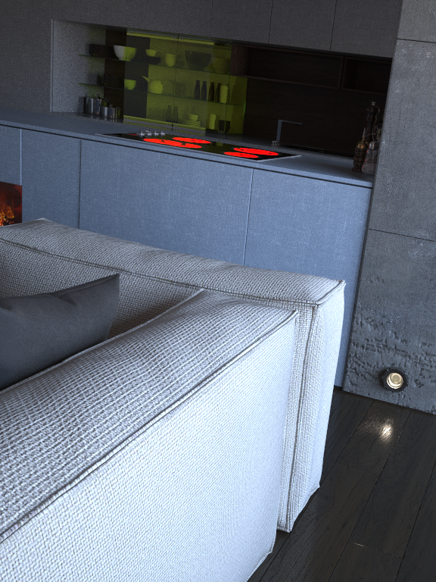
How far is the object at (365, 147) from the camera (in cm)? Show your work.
Edge pixels: (376, 125), (369, 173)
Real size ≈ 19.9 cm
Size in pixels = √((376 − 369)² + (173 − 125)²) = 49 px
Focal length ≈ 670 px
Distance from the camera = focal length × real size / size in pixels = 670 × 19.9 / 49 = 272.1 cm
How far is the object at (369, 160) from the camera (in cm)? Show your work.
Edge pixels: (376, 141), (367, 174)
Real size ≈ 13.8 cm
Size in pixels = √((376 − 367)² + (174 − 141)²) = 34 px
Distance from the camera = focal length × real size / size in pixels = 670 × 13.8 / 34 = 271.9 cm
